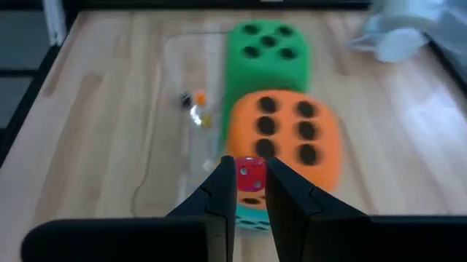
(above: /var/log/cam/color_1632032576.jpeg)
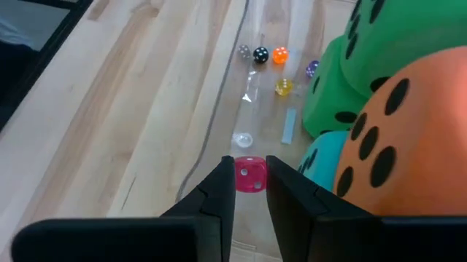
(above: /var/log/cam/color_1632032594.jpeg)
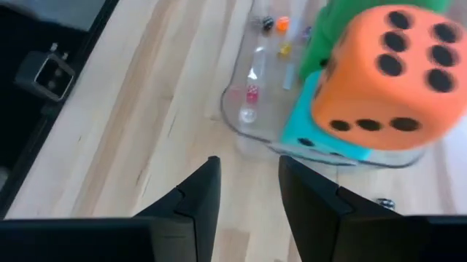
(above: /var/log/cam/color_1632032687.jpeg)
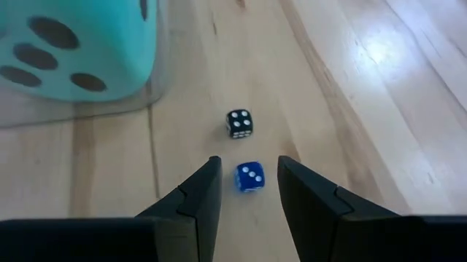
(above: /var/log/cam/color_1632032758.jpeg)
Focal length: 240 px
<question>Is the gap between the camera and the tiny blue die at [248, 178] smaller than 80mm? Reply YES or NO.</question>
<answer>NO.</answer>
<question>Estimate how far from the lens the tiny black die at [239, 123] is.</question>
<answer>Around 139mm.</answer>
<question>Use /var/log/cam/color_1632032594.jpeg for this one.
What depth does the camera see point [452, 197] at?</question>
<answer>Around 63mm.</answer>
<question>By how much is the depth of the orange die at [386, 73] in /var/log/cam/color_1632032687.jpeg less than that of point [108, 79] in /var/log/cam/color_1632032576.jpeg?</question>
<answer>268mm.</answer>
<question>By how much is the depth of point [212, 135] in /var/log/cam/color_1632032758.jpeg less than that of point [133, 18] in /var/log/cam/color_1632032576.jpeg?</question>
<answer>355mm.</answer>
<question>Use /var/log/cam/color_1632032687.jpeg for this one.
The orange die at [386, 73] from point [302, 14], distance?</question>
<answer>Around 273mm.</answer>
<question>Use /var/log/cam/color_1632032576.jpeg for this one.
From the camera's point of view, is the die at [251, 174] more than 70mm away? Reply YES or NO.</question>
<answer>YES.</answer>
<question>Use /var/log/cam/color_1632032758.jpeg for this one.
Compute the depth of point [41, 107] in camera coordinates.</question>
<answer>Around 143mm.</answer>
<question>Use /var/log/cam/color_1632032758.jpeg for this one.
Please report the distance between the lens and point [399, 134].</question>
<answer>Around 164mm.</answer>
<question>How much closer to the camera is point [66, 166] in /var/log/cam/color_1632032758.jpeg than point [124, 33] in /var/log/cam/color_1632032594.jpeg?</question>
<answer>173mm.</answer>
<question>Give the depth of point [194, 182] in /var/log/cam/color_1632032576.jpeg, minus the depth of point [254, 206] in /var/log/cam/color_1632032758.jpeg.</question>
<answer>182mm.</answer>
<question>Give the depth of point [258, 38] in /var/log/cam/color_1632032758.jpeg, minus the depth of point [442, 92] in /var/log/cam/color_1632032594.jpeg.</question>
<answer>114mm.</answer>
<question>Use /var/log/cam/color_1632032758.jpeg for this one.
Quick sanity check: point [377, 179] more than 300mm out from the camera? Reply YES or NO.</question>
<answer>NO.</answer>
